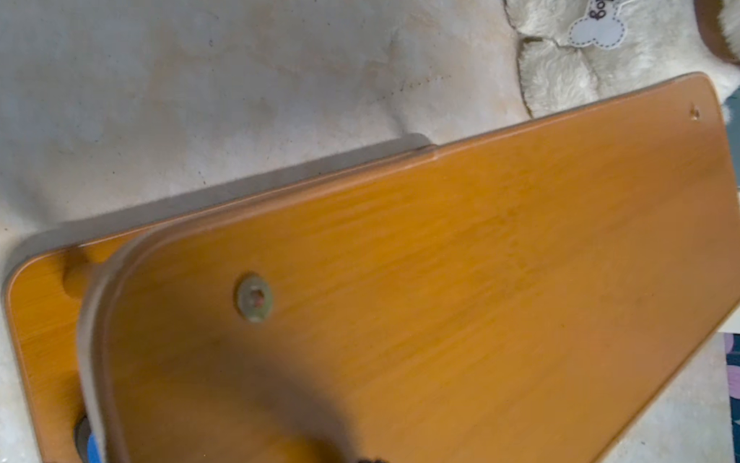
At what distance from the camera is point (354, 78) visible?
0.324 meters

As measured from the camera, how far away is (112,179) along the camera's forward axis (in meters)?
0.201

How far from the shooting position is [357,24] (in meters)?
0.330

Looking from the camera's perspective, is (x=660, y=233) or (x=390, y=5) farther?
(x=390, y=5)

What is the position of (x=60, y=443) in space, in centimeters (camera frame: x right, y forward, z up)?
(-12.4, 17.3, -8.2)

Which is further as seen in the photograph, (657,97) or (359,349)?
(657,97)

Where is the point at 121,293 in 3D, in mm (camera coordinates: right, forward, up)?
(-38, 68, -9)

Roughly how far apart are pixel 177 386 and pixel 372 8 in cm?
31.8

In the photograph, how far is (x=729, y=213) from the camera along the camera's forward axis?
0.916 feet

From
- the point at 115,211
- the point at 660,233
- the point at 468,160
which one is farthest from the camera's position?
the point at 660,233

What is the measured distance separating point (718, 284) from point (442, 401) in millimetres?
186

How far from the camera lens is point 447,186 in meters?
0.132

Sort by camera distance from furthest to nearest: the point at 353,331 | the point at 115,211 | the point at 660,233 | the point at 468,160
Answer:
the point at 660,233
the point at 115,211
the point at 468,160
the point at 353,331

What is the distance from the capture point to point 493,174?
14.8 centimetres

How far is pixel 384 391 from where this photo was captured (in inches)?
4.21

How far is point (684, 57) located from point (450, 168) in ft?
1.137

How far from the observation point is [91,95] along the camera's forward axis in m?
0.197

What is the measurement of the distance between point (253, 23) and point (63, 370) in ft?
0.654

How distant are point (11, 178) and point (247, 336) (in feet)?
0.516

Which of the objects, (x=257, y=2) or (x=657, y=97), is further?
(x=257, y=2)

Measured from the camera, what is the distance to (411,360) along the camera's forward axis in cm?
11.4

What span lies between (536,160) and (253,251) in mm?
108

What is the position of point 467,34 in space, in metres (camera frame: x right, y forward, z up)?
(0.071, 0.420, 0.147)
